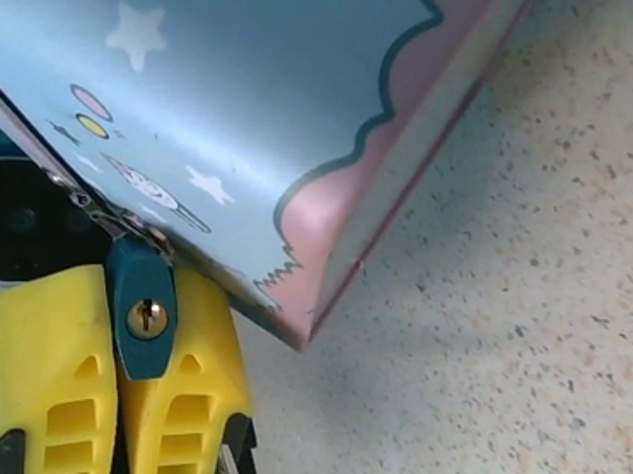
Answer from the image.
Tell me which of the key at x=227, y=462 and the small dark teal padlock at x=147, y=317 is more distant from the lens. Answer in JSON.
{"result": "key"}
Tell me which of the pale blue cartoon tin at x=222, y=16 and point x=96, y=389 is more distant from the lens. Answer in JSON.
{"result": "point x=96, y=389"}
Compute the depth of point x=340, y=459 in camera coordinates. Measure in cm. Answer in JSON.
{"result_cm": 42.4}
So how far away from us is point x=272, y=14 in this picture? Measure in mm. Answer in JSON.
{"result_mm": 76}
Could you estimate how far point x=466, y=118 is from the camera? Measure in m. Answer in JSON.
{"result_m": 0.266}
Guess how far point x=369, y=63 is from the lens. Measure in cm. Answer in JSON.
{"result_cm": 7.7}
